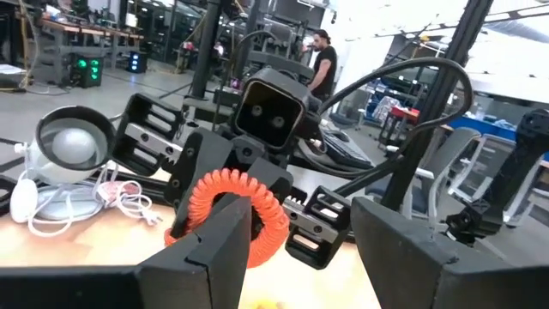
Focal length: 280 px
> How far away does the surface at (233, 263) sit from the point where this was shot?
0.078 m
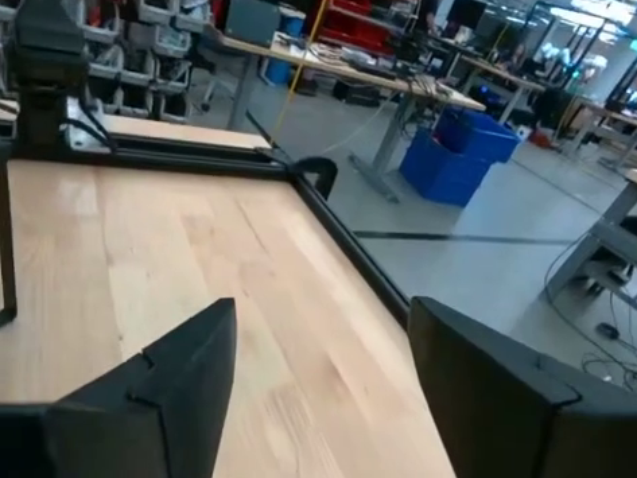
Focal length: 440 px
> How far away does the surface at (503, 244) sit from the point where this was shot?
3.040 m
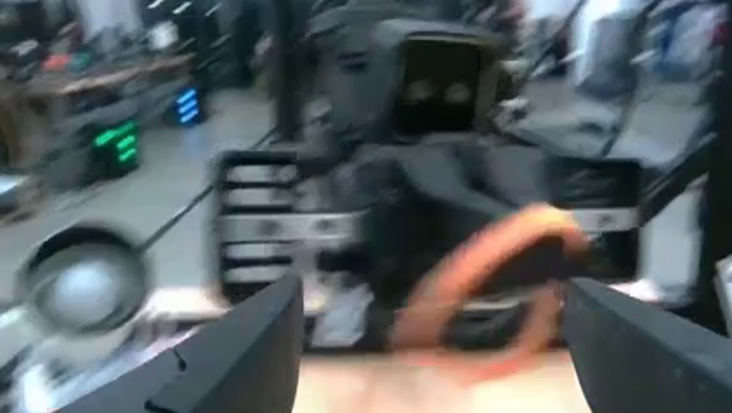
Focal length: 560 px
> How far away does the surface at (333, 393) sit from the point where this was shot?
0.585 m
